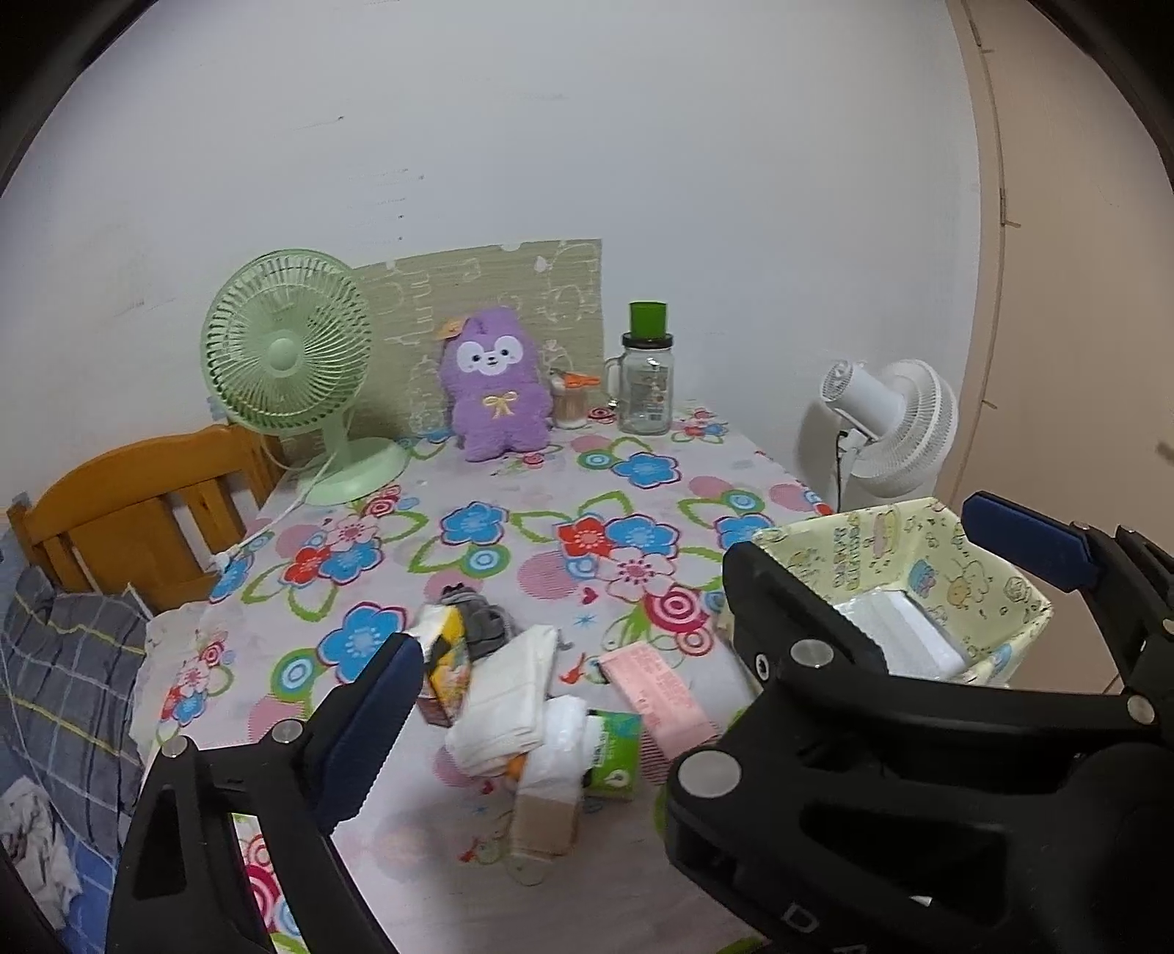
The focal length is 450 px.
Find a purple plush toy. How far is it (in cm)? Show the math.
Pixel: (491, 379)
Endpoints: (449, 394), (539, 373)
Size in pixels = √((539 − 449)² + (394 − 373)²) = 92 px
Actual size ≈ 12.8 cm
Distance from the camera = focal length × actual size ÷ size in pixels = 450 × 12.8 ÷ 92 = 62.6 cm
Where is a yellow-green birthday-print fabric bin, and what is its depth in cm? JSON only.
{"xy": [915, 548], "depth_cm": 31.8}
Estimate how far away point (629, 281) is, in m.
0.661
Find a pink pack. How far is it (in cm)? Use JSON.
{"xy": [679, 723], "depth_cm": 26.4}
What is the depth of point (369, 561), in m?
0.422
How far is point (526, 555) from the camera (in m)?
0.424
